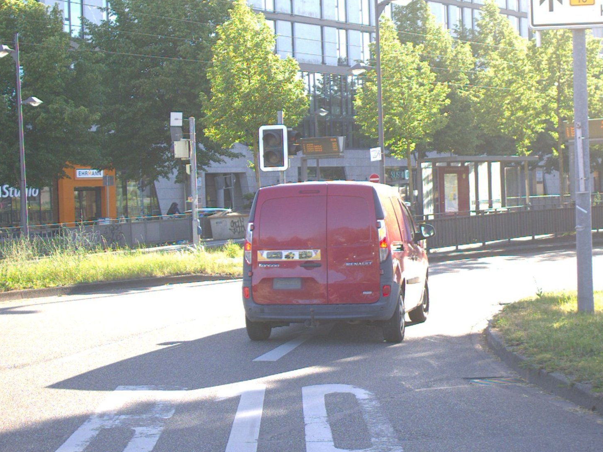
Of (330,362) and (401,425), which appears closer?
(401,425)

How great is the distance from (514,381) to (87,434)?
4.35m

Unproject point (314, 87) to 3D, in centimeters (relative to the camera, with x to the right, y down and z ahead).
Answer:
(45, -471, 4857)

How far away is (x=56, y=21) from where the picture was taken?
5480 cm

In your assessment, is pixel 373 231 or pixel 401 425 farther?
pixel 373 231

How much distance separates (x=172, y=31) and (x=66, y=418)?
51.8 m

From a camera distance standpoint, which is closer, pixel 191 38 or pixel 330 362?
pixel 330 362

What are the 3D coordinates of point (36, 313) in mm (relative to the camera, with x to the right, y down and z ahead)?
(-3634, 1194, 19335)

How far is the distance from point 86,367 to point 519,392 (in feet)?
14.3

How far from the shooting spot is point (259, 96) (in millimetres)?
47185

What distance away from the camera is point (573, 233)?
4076 cm

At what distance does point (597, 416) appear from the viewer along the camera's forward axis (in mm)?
10169

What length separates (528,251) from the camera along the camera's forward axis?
36834mm

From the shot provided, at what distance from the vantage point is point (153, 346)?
1535 cm

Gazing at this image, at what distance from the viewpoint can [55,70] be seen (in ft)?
178

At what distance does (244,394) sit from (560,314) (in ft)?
21.7

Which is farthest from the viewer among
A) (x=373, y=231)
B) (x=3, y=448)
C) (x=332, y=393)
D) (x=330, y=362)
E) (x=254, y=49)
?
(x=254, y=49)

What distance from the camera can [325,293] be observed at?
1474cm

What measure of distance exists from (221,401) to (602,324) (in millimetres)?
5601

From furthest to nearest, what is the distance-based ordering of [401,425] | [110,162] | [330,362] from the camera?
[110,162], [330,362], [401,425]

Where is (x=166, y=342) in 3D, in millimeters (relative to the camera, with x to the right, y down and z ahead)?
(-1520, 1298, 15876)

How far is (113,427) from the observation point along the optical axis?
32.7ft

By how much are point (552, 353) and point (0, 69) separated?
45540 millimetres
